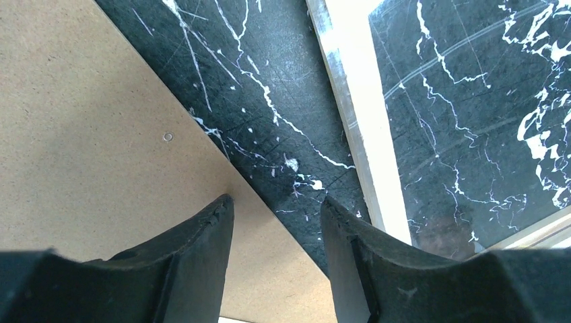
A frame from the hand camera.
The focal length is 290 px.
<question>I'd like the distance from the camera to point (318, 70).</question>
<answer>13.4 cm.</answer>
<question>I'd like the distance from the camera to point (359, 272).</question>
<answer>7.5 cm.</answer>
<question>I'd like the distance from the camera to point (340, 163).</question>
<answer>16.3 cm.</answer>
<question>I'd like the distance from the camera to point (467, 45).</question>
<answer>14.8 cm.</answer>
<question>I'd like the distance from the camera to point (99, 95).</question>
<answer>11.1 cm.</answer>
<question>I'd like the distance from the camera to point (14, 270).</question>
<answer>3.2 cm.</answer>
